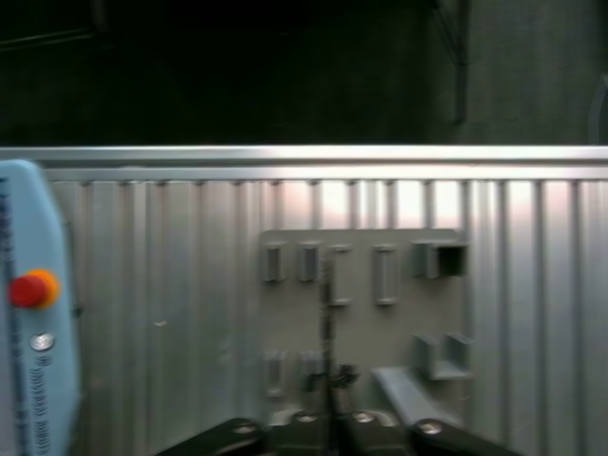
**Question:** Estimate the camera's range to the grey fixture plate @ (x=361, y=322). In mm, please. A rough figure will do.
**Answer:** Its depth is about 382 millimeters.

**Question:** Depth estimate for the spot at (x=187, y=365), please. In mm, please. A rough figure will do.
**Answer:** 385 millimeters.

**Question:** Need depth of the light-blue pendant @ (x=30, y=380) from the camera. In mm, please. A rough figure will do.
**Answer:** 346 millimeters or so.

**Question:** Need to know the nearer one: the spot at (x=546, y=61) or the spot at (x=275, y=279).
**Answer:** Looks like the spot at (x=275, y=279).

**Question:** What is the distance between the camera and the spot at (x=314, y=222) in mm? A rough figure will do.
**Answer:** 393 millimeters from the camera.

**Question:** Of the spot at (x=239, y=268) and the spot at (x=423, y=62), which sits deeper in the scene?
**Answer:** The spot at (x=423, y=62).

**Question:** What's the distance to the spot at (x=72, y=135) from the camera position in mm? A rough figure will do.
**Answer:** The camera is 1205 millimeters from the spot at (x=72, y=135).

